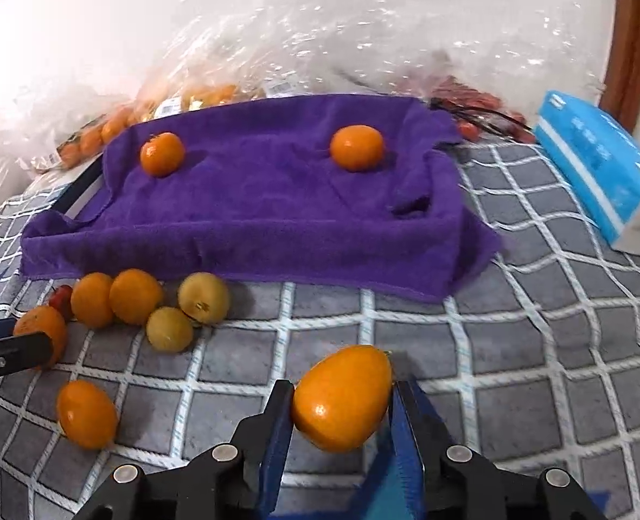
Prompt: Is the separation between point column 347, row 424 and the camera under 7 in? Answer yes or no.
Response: yes

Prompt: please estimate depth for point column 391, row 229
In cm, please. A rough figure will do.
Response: approx. 15 cm

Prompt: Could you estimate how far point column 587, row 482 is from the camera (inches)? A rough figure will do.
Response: approx. 3 in

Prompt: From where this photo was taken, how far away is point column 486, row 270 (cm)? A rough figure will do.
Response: approx. 17 cm

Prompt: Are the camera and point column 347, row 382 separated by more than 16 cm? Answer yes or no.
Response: no

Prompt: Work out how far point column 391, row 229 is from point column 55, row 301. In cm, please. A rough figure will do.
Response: approx. 22 cm

